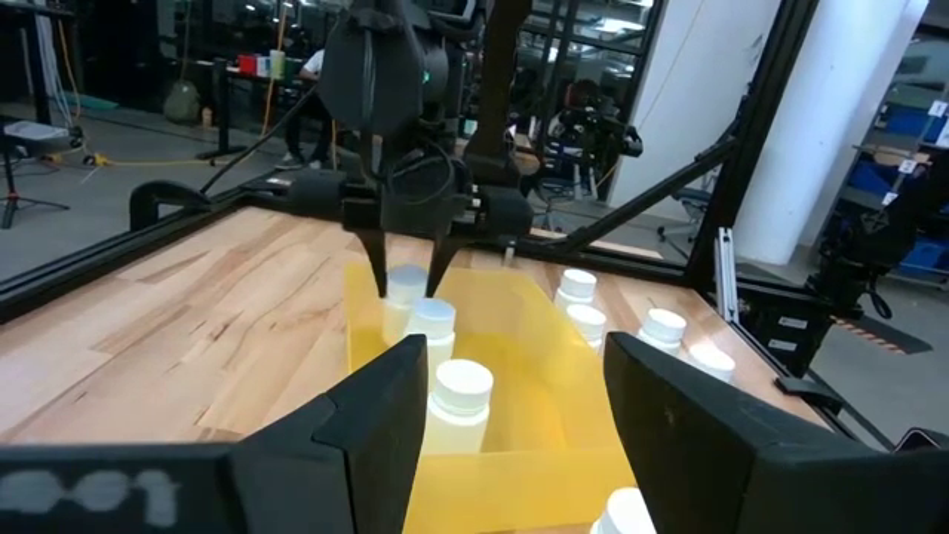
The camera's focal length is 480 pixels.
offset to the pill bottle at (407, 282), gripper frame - 7.4 cm left / 9.9 cm down / 30.1 cm forward.
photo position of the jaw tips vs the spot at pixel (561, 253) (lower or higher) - Lower.
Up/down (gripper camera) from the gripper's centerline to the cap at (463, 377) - Down.
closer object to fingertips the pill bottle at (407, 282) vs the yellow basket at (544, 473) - The yellow basket.
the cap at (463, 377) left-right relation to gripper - Left.
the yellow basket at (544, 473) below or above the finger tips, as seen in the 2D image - Below.
